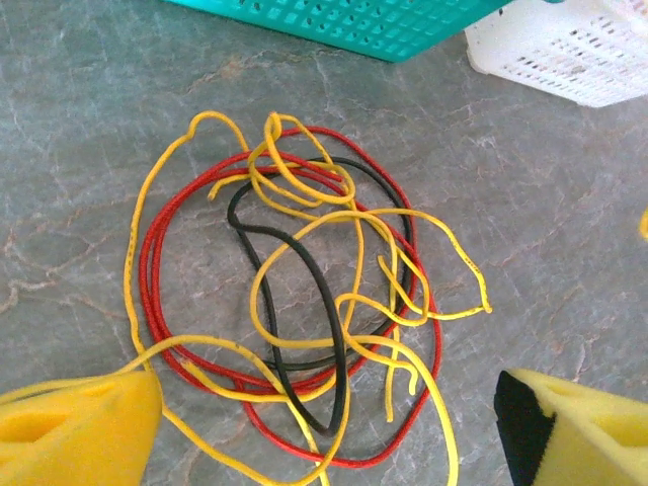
Query: If the image centre were the origin and the x-axis pointed left, would the white basket at pixel x=579, y=51's x value be positive or negative?
Result: negative
Query: Which half, bottom or top, does the white basket at pixel x=579, y=51 occupy after the frame is given a three-quarter turn clockwise?
Result: top
